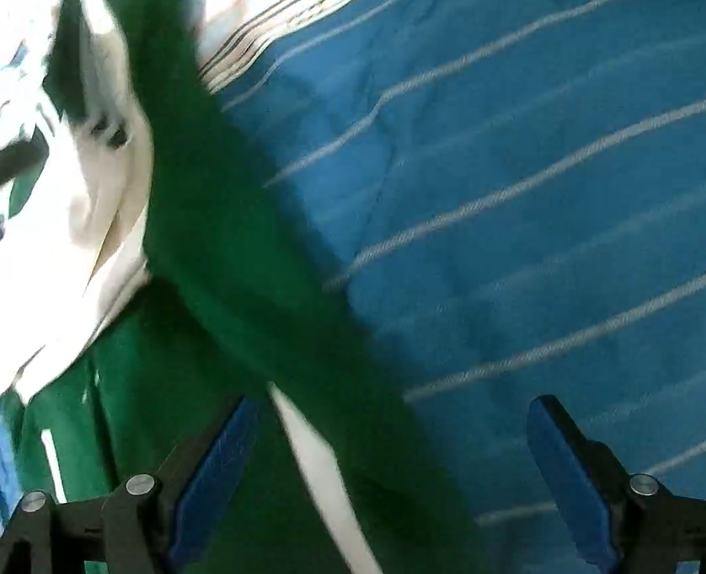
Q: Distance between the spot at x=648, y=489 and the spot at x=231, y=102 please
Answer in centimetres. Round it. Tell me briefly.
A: Around 25cm.
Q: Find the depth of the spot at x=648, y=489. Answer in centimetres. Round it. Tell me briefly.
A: Somewhere near 6cm.
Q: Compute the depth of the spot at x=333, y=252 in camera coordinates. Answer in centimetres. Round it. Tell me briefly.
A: 17cm from the camera.
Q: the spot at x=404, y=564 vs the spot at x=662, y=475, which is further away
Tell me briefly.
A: Probably the spot at x=404, y=564.
